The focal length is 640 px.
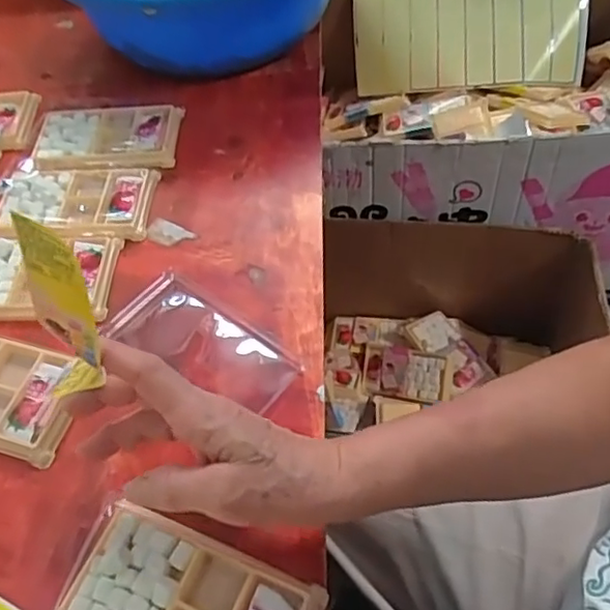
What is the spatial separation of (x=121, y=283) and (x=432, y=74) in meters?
0.74

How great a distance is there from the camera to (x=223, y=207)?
551 mm

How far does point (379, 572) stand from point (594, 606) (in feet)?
0.79

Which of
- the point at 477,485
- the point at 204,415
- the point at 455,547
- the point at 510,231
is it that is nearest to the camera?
the point at 204,415

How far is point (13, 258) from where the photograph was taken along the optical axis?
0.51 metres

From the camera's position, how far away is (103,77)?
2.171 feet

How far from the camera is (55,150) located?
1.919ft

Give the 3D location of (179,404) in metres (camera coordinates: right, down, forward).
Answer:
(-0.062, 0.049, 0.315)

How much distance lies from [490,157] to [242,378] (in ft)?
1.50

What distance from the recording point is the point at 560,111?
2.916 ft

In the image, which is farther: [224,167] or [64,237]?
[224,167]

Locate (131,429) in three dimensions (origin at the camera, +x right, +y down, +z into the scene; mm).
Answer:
(-98, 70, 362)

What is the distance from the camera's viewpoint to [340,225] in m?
0.85

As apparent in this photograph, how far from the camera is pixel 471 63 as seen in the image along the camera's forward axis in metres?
1.05

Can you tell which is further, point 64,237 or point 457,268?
point 457,268

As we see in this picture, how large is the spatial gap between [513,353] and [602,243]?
0.19 meters

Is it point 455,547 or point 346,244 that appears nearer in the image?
point 455,547

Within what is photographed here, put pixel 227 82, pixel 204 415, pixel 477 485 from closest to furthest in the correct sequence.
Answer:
pixel 204 415, pixel 477 485, pixel 227 82

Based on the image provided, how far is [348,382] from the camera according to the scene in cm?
96.0

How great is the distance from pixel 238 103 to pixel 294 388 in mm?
315

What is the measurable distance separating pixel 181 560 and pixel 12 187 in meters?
0.36

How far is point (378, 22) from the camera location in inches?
38.25

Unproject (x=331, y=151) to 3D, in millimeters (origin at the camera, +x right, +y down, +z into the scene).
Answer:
(32, -182, 757)
